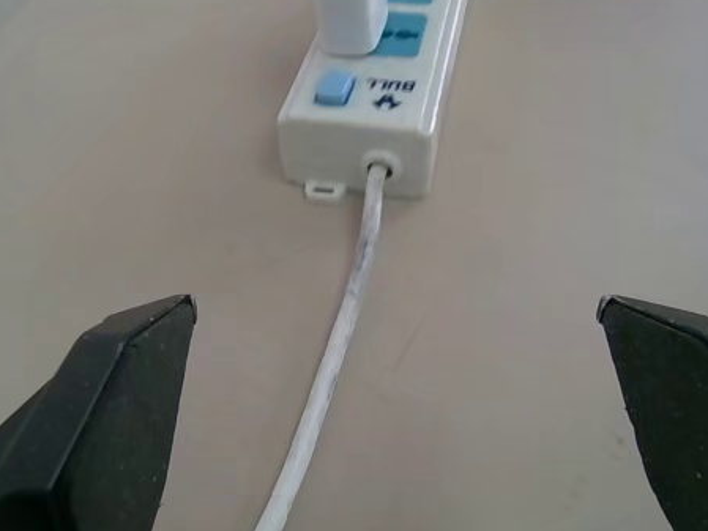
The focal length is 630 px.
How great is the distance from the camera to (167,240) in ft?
0.770

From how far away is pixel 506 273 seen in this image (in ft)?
0.720

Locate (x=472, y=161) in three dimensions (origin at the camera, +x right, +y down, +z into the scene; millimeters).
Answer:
(48, -42, 254)

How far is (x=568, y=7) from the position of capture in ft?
1.052

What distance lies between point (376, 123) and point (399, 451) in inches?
4.42

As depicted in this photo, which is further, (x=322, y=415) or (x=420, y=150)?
(x=420, y=150)

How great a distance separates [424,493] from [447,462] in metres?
0.011

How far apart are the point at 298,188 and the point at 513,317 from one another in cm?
9.9

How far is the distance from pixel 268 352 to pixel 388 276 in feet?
0.165

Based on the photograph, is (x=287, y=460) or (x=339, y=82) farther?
(x=339, y=82)

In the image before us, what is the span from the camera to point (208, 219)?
0.240 meters

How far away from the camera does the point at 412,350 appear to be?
0.658 feet

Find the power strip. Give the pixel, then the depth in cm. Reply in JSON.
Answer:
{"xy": [379, 62], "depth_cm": 24.2}

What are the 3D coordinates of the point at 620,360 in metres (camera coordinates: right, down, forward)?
(0.042, 0.015, 0.099)

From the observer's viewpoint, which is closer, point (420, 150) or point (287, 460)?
point (287, 460)

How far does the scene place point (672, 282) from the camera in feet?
0.710

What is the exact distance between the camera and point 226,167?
0.258 meters

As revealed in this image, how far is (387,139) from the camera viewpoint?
0.223 meters
